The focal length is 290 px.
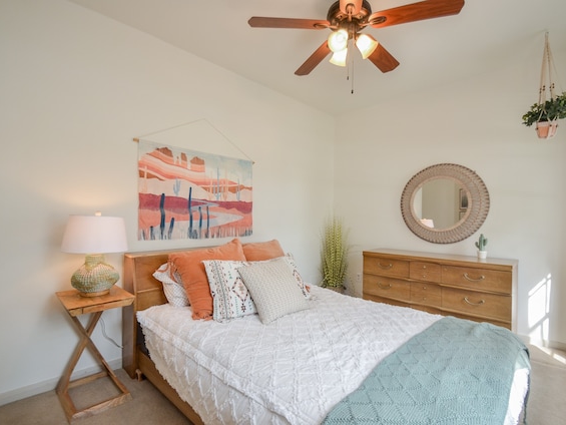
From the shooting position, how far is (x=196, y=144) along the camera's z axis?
2.76m

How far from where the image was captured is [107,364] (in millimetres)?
2209

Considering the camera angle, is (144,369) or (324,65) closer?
(144,369)

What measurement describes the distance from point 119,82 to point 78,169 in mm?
751

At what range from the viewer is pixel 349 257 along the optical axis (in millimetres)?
4014

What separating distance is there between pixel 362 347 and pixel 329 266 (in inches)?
93.9

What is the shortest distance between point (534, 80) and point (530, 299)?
2042 mm

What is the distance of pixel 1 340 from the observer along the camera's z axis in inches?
74.2

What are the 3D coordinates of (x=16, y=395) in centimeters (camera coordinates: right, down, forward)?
(-169, 116, 192)

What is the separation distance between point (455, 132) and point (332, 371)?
9.69 feet

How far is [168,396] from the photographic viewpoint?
182cm

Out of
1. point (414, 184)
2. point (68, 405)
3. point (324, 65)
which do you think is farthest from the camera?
point (414, 184)

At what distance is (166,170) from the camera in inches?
101

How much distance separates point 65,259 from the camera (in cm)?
211

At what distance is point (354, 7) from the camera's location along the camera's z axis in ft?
5.29

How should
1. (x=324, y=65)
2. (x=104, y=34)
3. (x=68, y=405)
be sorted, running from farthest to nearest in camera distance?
(x=324, y=65) > (x=104, y=34) > (x=68, y=405)

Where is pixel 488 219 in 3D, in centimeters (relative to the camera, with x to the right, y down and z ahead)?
(208, 7, 287)

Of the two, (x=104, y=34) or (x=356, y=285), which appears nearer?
(x=104, y=34)

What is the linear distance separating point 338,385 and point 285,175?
271 cm

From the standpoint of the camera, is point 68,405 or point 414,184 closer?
point 68,405

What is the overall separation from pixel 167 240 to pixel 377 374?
2018 mm

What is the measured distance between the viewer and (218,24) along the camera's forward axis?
226 cm

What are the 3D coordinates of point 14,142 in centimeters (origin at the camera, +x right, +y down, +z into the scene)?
(-170, -44, 192)
